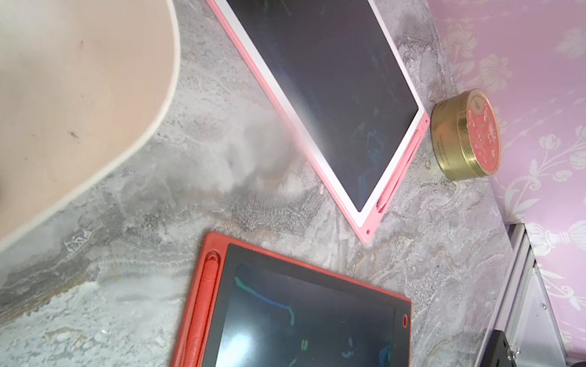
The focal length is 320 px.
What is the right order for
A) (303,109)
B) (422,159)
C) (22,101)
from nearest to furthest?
(22,101) → (303,109) → (422,159)

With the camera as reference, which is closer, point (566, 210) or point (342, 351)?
point (342, 351)

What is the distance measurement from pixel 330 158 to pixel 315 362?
0.145 m

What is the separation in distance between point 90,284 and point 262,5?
0.687 feet

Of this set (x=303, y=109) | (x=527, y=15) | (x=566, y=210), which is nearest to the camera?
(x=303, y=109)

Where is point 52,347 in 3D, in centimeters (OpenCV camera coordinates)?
(-10.7, 6.8, 12.8)

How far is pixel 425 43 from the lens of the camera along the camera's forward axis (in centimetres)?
42.4

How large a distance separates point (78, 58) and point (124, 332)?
5.06 inches

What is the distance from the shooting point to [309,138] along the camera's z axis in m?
0.252

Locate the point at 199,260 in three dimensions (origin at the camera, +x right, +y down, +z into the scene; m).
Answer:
(-0.055, 0.042, 0.178)

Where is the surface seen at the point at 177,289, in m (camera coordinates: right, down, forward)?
(-0.065, 0.055, 0.169)

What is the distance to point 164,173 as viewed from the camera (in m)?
0.176

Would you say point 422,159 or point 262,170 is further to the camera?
point 422,159

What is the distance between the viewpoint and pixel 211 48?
21.2 cm

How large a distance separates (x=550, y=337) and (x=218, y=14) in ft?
2.336

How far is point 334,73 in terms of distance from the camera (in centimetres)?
28.8

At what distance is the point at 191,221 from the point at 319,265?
10.8cm

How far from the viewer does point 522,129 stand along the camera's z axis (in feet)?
1.668

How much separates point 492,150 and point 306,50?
0.278 meters

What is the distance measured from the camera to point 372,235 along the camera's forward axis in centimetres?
28.5

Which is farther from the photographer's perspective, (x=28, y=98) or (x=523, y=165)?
(x=523, y=165)

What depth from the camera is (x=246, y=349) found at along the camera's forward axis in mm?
187

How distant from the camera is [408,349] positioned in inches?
11.67
